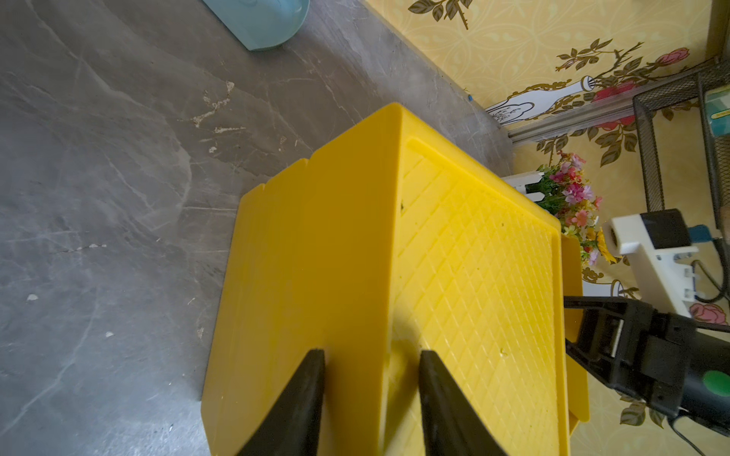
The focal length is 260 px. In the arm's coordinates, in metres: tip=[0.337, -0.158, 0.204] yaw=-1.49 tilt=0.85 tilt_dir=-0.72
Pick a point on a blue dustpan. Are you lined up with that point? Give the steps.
Blue dustpan: pixel (262, 22)
Spot straight below the gripper: (366, 365)
Offset right in the picture ≈ 0.017 m (measured parallel to the ground, though from here the point appears left of the landing spot)
Offset up in the picture ≈ 0.272 m
Picture right, in the arm's axes = (cos(yaw), sin(yaw)) = (cos(-1.49), sin(-1.49)) = (0.081, -0.997)
Picture up, in the arm's axes = (-sin(yaw), cos(yaw)) = (0.997, 0.081)
Move = offset right * picture right + offset up * picture up = 0.017 * (0.081, -0.997) + 0.272 * (0.997, 0.081) = (0.273, 0.005) m
New position = tip + move = (0.337, -0.158) + (0.273, 0.005) = (0.610, -0.153) m
Distance to move = sqrt(0.273^2 + 0.005^2) = 0.273 m
Lined up (within 0.02 m)? 0.273 >= 0.02, so no
